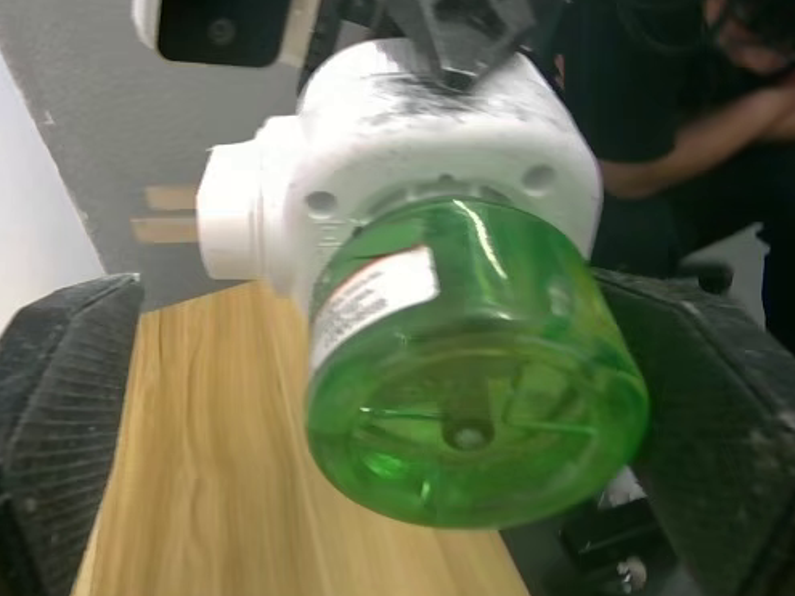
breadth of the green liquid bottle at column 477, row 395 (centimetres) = 4.0
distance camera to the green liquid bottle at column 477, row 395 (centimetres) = 8.0
